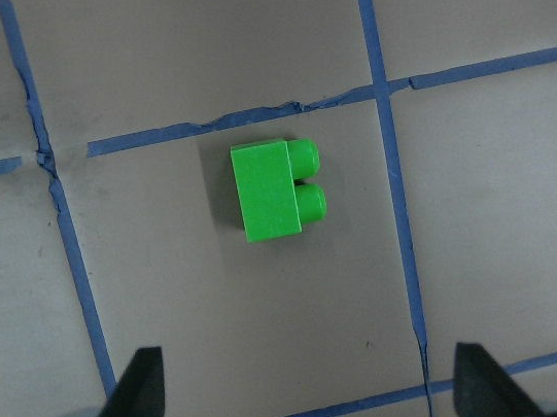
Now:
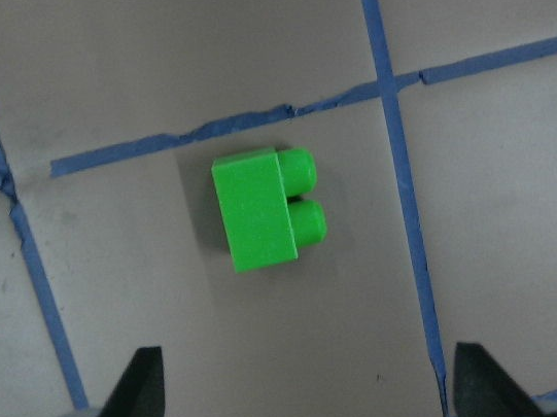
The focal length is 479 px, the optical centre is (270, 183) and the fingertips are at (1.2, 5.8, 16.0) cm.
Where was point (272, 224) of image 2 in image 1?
[280, 202]
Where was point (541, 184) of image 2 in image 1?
[512, 179]
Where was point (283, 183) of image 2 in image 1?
[291, 168]
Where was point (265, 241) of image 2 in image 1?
[273, 216]
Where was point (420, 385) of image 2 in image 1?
[405, 352]
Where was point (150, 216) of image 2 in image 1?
[173, 194]
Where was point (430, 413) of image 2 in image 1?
[413, 378]
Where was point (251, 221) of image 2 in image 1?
[262, 199]
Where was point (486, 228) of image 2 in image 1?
[464, 214]
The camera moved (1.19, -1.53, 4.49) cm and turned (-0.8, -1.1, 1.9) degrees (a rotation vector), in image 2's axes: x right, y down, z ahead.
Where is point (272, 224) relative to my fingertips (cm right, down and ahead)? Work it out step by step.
In image 1: (280, 202)
Lens distortion: small
Corrected for the turn = (280, 202) rotated by (0.8, 1.1, -1.9) degrees = (290, 195)
Parallax in y = 195 - 224 = -29 px
Pixels from centre = 195 - 183 = 12 px
Depth = (focal length * move down - pixels from centre * move ahead) / parallax = (479 * (-1.53) - 12 * 4.49) / (-29) = (-732.87 - 53.88) / (-29) = -786.75 / (-29) = 27.1 cm
Right of the camera = (x - centre x) * depth / focal length = (272 - 270) * 27.1 / 479 = 0.1 cm
Down from the camera = (y - centre y) * depth / focal length = (224 - 183) * 27.1 / 479 = 2.3 cm
Offset = (right, down, depth) - fingertips = (0.1, 2.3, 27.1) - (1.2, 5.8, 16.0) = (-1.1, -3.5, 11.1) cm
Is that point where the fingertips would close? no
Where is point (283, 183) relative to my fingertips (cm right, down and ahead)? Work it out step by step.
In image 1: (291, 168)
Lens distortion: small
Corrected for the turn = (291, 168) rotated by (0.8, 1.1, -1.9) degrees = (300, 160)
Parallax in y = 160 - 183 = -23 px
Pixels from centre = 160 - 183 = -23 px
Depth = (focal length * move down - pixels from centre * move ahead) / parallax = (479 * (-1.53) - (-23) * 4.49) / (-23) = (-732.87 - (-103.27)) / (-23) = -629.6 / (-23) = 27.4 cm
Right of the camera = (x - centre x) * depth / focal length = (283 - 270) * 27.4 / 479 = 0.7 cm
Down from the camera = (y - centre y) * depth / focal length = (183 - 183) * 27.4 / 479 = 0.0 cm
Offset = (right, down, depth) - fingertips = (0.7, 0.0, 27.4) - (1.2, 5.8, 16.0) = (-0.5, -5.8, 11.4) cm
Is that point where the fingertips would close? no
